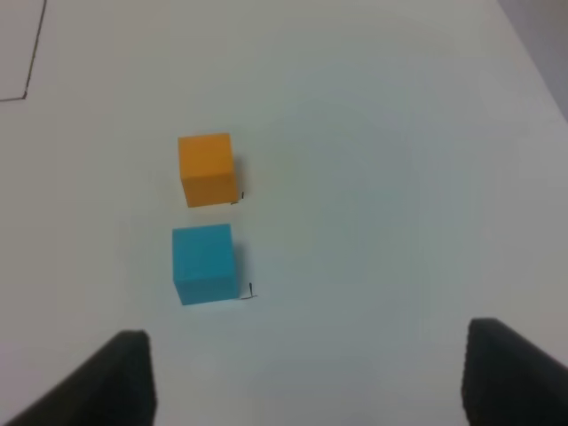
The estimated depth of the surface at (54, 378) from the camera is 356 millimetres.
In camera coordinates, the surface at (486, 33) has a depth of 556 millimetres.
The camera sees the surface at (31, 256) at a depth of 407 millimetres.
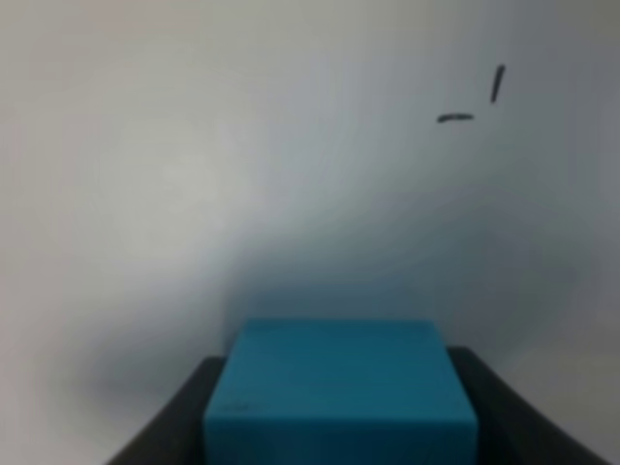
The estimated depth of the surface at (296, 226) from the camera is 124 millimetres.
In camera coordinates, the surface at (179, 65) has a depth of 118 millimetres.
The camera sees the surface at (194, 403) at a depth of 98 millimetres.
